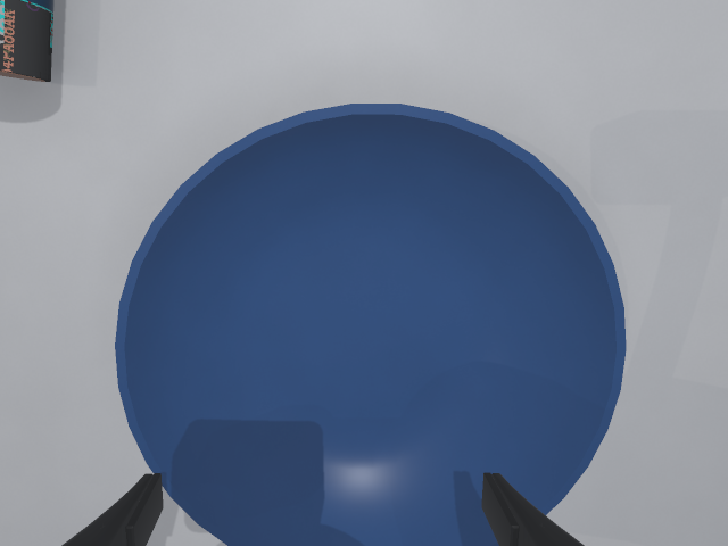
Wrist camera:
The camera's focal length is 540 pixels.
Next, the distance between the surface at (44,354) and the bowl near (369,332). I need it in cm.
12.5 centimeters

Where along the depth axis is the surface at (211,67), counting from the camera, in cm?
18.2 centimeters

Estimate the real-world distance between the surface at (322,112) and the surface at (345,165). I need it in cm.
2.6 centimeters

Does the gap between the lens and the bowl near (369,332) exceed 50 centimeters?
No

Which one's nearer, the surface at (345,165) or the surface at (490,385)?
The surface at (345,165)

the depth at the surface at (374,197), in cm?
18.8 centimeters

